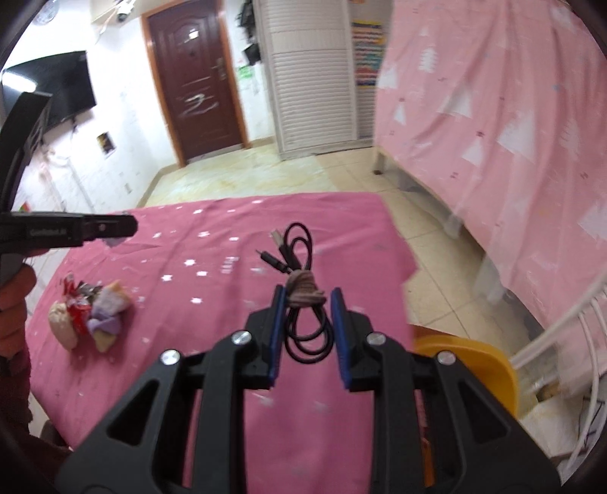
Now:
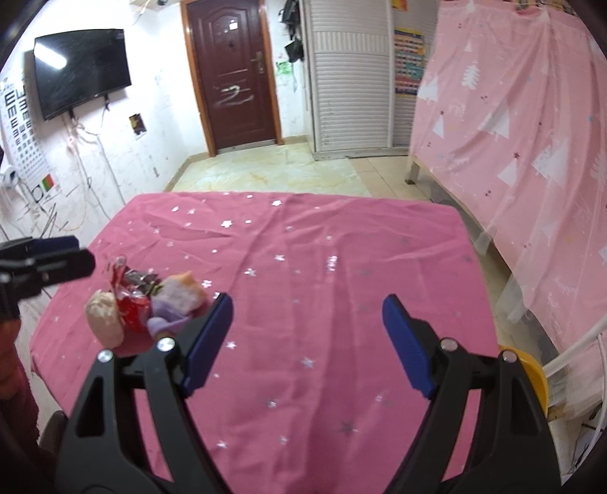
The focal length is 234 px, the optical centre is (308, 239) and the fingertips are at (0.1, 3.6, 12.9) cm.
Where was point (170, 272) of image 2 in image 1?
[109, 282]
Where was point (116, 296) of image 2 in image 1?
[66, 304]
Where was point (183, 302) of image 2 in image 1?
[111, 306]
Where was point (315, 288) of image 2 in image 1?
[213, 288]
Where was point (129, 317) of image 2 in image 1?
[77, 321]
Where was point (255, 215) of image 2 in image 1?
[179, 225]
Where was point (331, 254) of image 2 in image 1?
[231, 254]
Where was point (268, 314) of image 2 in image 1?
[173, 314]
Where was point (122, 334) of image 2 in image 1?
[76, 336]
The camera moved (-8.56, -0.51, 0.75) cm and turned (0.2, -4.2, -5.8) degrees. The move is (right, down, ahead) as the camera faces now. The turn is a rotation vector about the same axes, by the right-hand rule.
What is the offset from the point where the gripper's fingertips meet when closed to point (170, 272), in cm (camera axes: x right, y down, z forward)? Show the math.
In image 1: (109, 282)
Lens distortion: too large to triangulate
Depth by eye ~ 23.2 cm
Right of the camera ~ -15.6 cm
Down from the camera ~ 3.7 cm
Offset = (right, down, depth) - fingertips = (-15.6, 3.7, 23.2) - (0.1, 3.6, 12.9) = (-15.7, 0.1, 10.3) cm
Would the fingertips close on that exact spot? no
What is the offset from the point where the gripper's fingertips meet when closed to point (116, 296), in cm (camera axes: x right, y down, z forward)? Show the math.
In image 1: (66, 304)
Lens distortion: too large to triangulate
Depth by eye ~ 14.7 cm
Right of the camera ~ -16.5 cm
Down from the camera ~ 4.9 cm
Offset = (right, down, depth) - fingertips = (-16.5, 4.9, 14.7) - (0.1, 3.6, 12.9) = (-16.6, 1.3, 1.8) cm
Would the fingertips close on that exact spot? no
